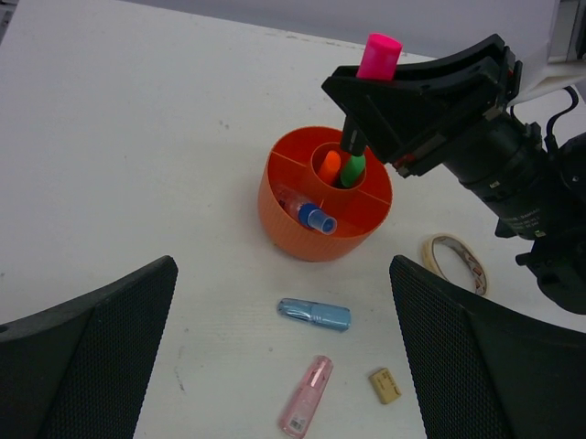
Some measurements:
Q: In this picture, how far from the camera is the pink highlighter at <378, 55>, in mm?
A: approximately 253 mm
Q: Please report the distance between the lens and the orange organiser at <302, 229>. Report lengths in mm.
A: approximately 361 mm
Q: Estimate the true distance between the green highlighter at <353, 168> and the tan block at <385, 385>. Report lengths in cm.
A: approximately 24.0 cm
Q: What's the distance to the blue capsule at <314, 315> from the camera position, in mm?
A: approximately 405 mm
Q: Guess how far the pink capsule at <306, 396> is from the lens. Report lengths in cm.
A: approximately 36.6 cm
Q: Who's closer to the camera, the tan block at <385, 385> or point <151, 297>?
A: point <151, 297>
